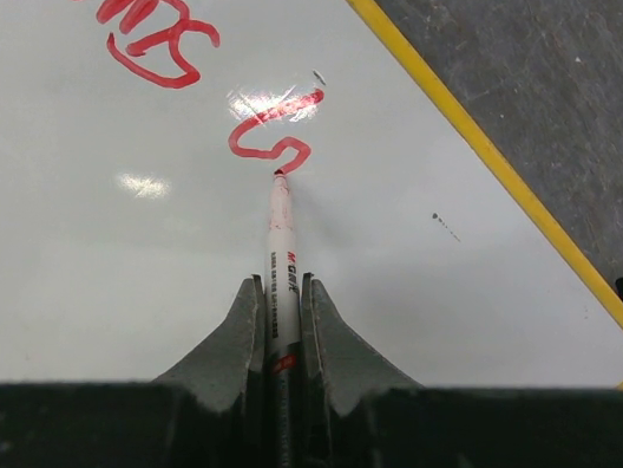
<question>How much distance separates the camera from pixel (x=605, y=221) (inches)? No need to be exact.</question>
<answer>Roughly 18 inches from the viewpoint.</answer>
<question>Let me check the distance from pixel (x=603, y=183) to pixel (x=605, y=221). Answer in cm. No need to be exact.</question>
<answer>About 3 centimeters, straight-line.</answer>
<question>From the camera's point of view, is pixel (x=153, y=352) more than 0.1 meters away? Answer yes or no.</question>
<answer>Yes</answer>
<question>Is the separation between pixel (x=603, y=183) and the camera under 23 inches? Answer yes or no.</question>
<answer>Yes</answer>
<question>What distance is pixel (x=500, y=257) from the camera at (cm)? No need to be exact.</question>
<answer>Estimated at 19 centimeters.</answer>
